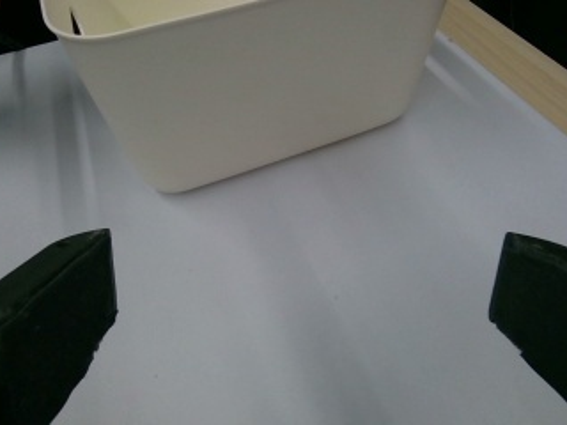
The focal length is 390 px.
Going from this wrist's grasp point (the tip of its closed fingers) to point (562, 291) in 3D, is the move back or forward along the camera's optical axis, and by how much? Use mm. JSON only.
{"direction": "back", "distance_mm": 42}

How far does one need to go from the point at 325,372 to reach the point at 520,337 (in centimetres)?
17.0

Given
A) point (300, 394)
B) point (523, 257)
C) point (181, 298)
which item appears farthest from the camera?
point (181, 298)

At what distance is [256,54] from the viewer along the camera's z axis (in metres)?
0.224

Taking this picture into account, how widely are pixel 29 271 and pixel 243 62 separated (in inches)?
7.46

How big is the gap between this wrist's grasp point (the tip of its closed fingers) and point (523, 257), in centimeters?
5.6

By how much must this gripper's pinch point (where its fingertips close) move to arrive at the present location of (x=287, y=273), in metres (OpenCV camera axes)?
(0.000, 0.037, 0.160)

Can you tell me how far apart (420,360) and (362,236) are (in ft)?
0.301

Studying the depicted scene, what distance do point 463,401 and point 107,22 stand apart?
395mm

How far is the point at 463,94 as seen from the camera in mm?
372

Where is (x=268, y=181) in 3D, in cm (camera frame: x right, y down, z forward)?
(-1.3, -2.6, 31.9)

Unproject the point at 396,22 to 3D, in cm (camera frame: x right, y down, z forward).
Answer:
(7.2, -12.2, 25.0)

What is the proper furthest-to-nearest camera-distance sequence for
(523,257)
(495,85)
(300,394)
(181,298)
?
(495,85) > (181,298) > (300,394) > (523,257)

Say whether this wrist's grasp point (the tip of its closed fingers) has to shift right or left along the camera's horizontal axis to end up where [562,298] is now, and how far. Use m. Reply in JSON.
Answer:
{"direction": "right", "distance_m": 0.047}

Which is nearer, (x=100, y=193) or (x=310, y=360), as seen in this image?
(x=310, y=360)

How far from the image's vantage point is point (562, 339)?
0.237ft

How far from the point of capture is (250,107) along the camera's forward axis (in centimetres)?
25.7

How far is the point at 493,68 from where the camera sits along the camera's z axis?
42.8 cm

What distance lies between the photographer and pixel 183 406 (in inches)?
8.86

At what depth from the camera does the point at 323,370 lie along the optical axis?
0.235 metres

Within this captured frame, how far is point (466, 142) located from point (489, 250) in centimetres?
10.6

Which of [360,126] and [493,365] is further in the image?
[360,126]

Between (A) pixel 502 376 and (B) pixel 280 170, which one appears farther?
(B) pixel 280 170

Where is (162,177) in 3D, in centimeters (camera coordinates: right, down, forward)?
(-9.1, -2.6, 28.5)

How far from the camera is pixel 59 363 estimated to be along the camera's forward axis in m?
0.063

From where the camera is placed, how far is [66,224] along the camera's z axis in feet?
0.984

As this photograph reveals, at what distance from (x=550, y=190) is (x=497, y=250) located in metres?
0.077
